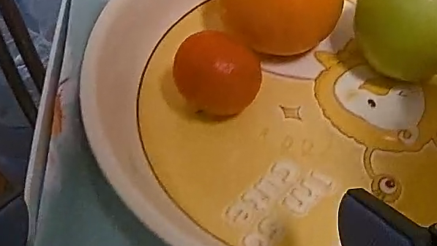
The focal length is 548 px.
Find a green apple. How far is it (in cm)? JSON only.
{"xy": [412, 19], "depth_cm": 20.6}
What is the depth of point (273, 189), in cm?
20.8
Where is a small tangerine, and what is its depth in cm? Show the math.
Location: (217, 74)
Edge pixels: (177, 50), (253, 100)
Size in pixels = √((253 − 177)² + (100 − 50)²) = 91 px
Actual size ≈ 3.7 cm
Depth = focal length × actual size ÷ size in pixels = 548 × 3.7 ÷ 91 = 22.3 cm
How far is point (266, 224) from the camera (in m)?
0.198
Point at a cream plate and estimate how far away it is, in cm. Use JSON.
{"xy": [103, 79], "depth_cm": 21.8}
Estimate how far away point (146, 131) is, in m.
0.226
